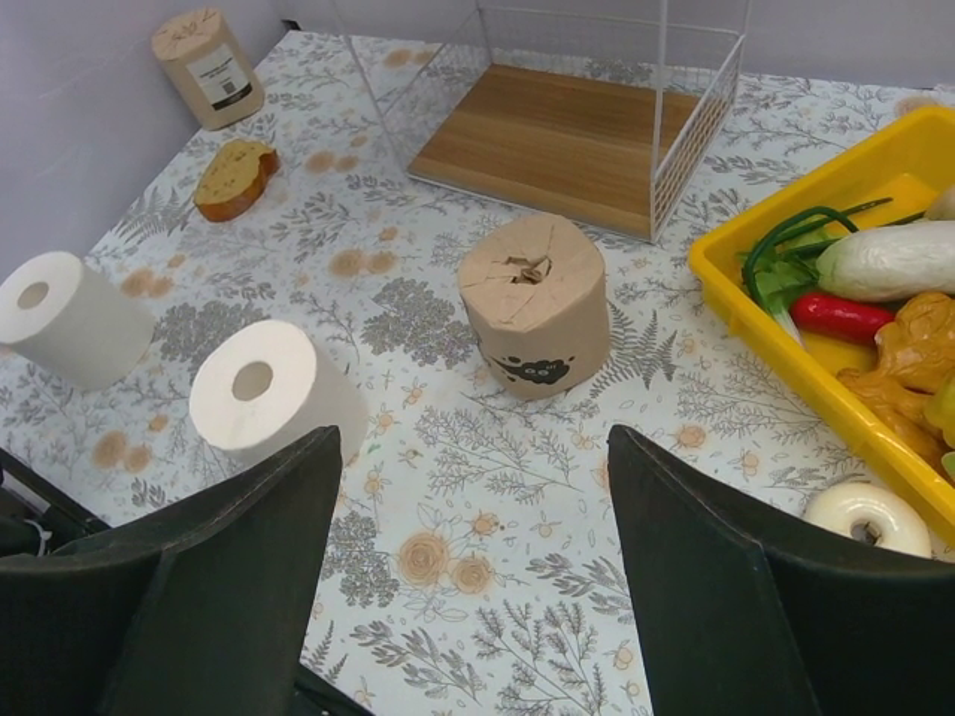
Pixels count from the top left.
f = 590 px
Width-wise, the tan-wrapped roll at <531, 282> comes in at 10.0 cm.
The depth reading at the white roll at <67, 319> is 55.5 cm.
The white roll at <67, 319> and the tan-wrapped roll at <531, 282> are 45.0 cm apart.
